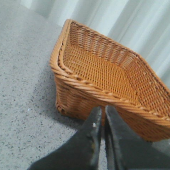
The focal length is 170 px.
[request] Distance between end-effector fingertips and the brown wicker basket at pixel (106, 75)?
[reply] About 28 cm from the brown wicker basket at pixel (106, 75).
